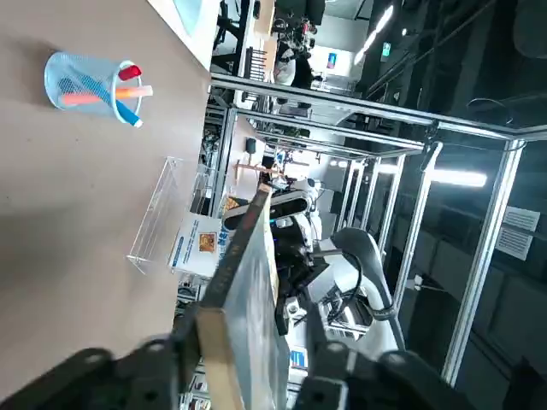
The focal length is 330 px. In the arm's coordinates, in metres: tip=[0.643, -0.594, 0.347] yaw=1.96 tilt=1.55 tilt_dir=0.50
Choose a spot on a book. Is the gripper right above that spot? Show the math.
Book: pixel (249, 299)
Spot straight below the gripper: (250, 315)
Gap right in the image ≈ 0.006 m
Gap up in the image ≈ -0.003 m
Image right, in the arm's axes = (cos(yaw), sin(yaw)) = (cos(1.96), sin(1.96)) = (-0.379, 0.925)
Image up, in the arm's axes = (-sin(yaw), cos(yaw)) = (-0.925, -0.379)
Move = gap right × image right + gap up × image up = 0.006 × (-0.379, 0.925) + (-0.003) × (-0.925, -0.379) = (0.001, 0.007) m
Goal = tip + move = (0.643, -0.594) + (0.001, 0.007) = (0.644, -0.587) m
Distance to move = √(0.001² + 0.007²) = 0.007 m
Lined up (within 0.02 m)? 0.007 < 0.02, so yes
